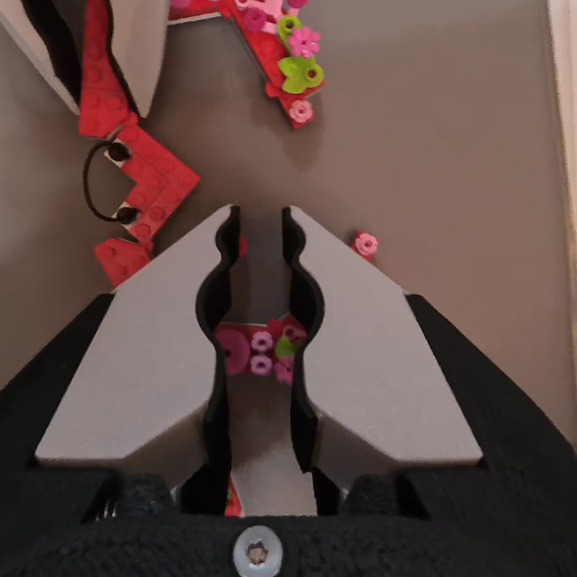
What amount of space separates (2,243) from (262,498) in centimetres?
14.0

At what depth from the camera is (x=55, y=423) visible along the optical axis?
69mm

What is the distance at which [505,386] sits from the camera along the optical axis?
0.079 m

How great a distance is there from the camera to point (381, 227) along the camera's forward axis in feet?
0.543

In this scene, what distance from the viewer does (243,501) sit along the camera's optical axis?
178mm

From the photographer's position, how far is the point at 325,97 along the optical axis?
158 mm

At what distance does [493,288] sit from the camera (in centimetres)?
17.0

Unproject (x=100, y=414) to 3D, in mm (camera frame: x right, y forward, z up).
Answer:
(-30, 71, -20)

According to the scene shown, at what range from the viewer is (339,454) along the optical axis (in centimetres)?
7.3

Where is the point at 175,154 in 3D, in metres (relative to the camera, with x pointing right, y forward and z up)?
(-0.043, 0.158, 0.051)

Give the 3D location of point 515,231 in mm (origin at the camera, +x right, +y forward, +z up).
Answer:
(84, 168, 22)

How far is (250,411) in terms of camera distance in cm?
17.3

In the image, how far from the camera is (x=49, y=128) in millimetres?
155
